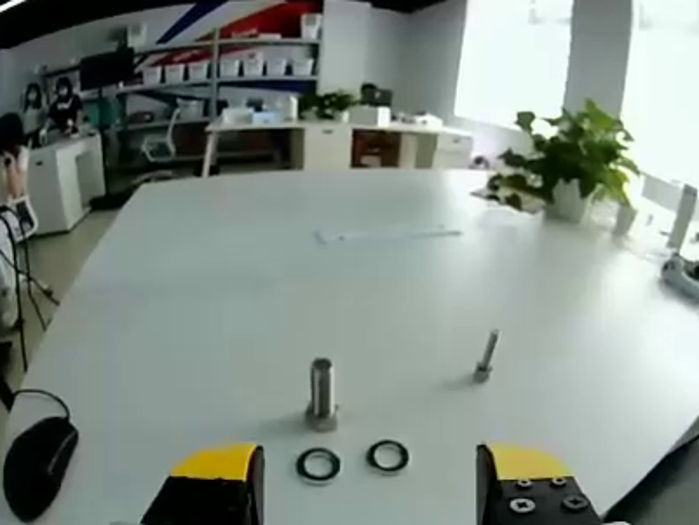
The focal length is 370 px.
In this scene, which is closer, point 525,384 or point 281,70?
point 525,384

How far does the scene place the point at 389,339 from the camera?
421 mm

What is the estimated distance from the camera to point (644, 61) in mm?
1727

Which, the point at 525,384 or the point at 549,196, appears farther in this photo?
the point at 549,196

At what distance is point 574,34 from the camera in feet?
7.484

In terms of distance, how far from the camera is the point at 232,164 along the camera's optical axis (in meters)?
4.551

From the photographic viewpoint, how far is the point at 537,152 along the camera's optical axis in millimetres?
913

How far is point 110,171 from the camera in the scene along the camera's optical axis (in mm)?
4044

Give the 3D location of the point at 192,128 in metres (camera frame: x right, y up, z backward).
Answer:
(-2.164, 1.865, -4.518)

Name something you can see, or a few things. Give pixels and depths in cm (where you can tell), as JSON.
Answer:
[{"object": "black mouse", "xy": [40, 466]}, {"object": "thinner bolt", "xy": [485, 356], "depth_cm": 35.0}, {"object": "white table", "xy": [305, 260], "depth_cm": 59.3}, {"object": "potted plant", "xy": [576, 156], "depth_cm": 82.2}, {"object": "thick threaded stud", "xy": [323, 391], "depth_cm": 28.2}]

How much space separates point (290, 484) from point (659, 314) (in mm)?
660

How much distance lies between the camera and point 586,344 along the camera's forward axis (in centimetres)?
41.3

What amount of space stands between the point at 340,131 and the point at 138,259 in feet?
8.908

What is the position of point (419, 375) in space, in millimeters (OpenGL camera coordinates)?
(72, -117, -365)

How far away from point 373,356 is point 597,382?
0.891 ft

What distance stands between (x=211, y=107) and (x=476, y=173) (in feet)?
15.012

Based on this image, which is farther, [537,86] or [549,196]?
[537,86]

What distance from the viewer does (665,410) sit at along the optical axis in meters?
0.291
